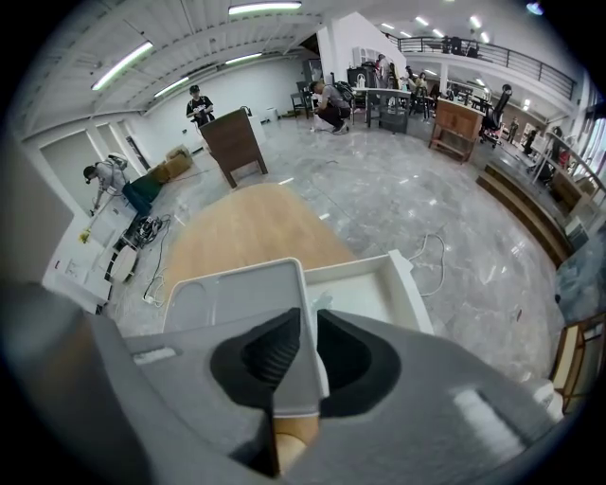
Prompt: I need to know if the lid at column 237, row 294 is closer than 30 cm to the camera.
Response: Yep

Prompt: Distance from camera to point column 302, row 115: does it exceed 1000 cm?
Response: Nope

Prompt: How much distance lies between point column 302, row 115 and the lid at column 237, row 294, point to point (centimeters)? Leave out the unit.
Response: 620.4

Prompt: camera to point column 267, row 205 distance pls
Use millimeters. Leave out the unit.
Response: 442

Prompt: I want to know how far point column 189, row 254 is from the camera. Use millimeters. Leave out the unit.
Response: 377

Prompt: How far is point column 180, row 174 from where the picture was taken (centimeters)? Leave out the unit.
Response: 285.8

